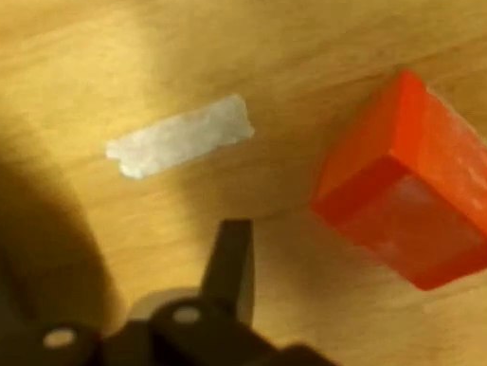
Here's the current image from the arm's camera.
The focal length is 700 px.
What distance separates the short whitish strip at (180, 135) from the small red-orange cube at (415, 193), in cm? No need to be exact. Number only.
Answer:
8
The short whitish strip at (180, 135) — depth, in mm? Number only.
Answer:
193
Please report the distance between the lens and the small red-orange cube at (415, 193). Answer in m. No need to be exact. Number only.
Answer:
0.15
